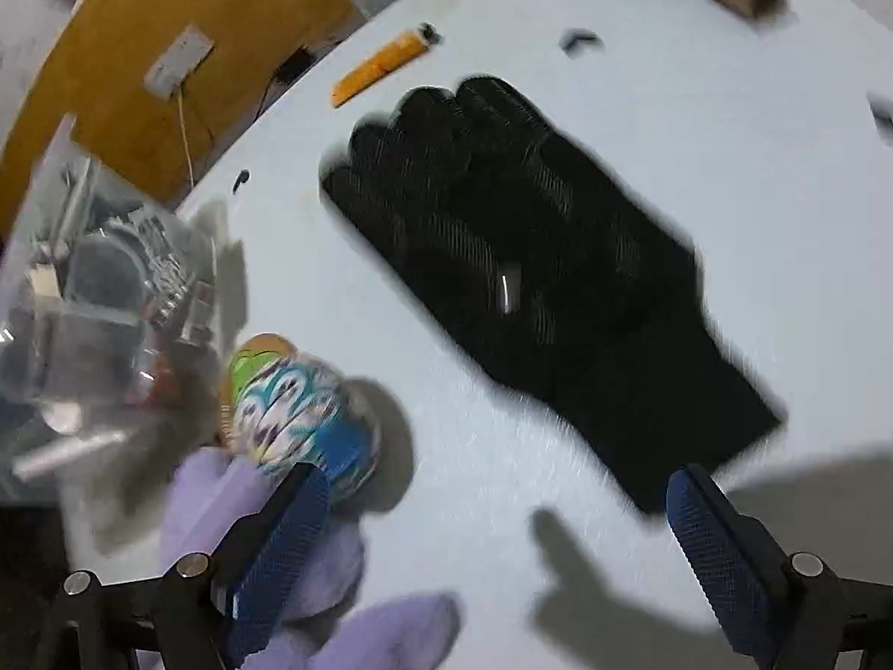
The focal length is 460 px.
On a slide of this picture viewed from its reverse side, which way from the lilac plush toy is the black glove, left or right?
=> left
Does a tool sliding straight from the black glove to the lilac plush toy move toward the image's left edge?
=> yes
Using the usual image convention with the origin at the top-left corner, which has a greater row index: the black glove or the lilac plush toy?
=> the lilac plush toy
